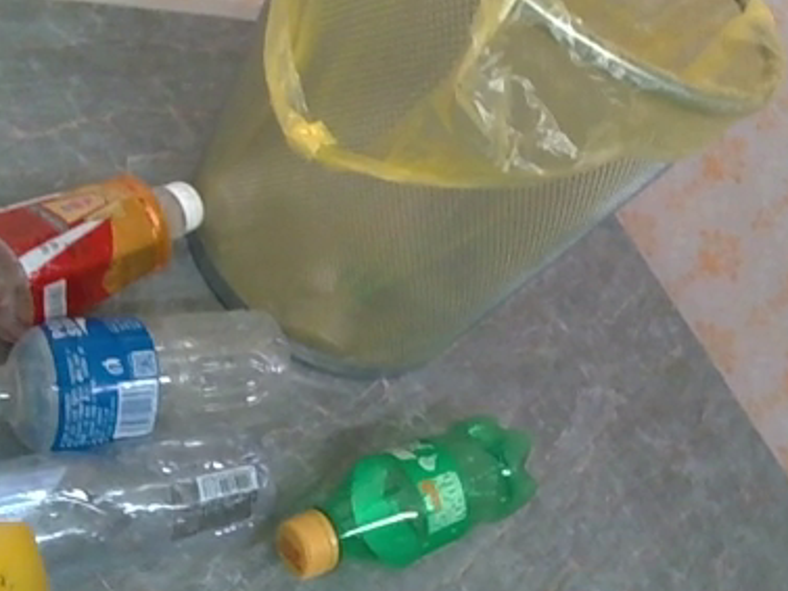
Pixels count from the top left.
Q1. Imagine a barrier running down the left edge of the frame. Which would be nearer to it sideways, the green bottle located at 421,502 or the blue-labelled bottle located at 116,376?
A1. The blue-labelled bottle

Q2. Reading the picture upward from its lower edge, which comes last, the green bottle located at 421,502 or the blue-labelled bottle located at 116,376?
A2. The blue-labelled bottle

Q3. If the green bottle located at 421,502 were turned to face the blue-labelled bottle located at 116,376, would it be facing to the left or right in the photo?
A3. Left

